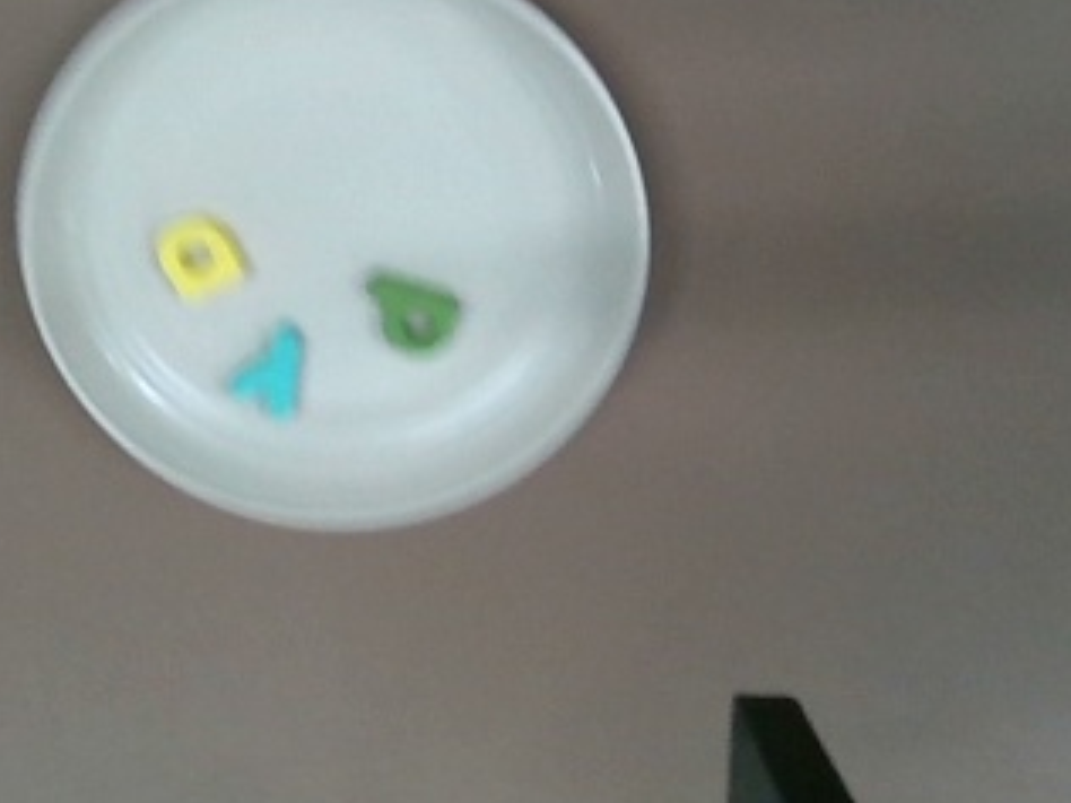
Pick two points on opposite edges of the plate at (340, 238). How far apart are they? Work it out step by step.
True size: about 19.6 cm
Opposite edges: (18, 232), (645, 232)
Apparent size = 645 - 18 = 627 px
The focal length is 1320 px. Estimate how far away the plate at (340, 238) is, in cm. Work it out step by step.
Distance from the camera = focal length * true size / apparent size = 1320 * 19.6 / 627 = 41.3 cm
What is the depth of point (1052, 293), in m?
0.446
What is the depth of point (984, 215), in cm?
43.6
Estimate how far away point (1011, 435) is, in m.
0.465
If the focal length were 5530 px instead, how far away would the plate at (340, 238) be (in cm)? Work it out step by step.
Distance from the camera = focal length * true size / apparent size = 5530 * 19.6 / 627 = 172.9 cm
